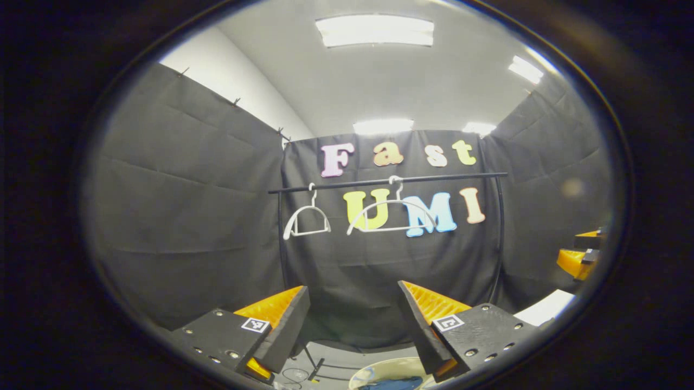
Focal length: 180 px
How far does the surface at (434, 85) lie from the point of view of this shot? 1787 millimetres.
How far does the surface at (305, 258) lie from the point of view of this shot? 1153 millimetres.
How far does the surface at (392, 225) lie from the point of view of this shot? 1147 millimetres.
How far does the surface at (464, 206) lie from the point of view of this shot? 962 millimetres.
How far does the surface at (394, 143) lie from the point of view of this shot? 1386 millimetres.
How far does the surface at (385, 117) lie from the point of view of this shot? 2862 millimetres.
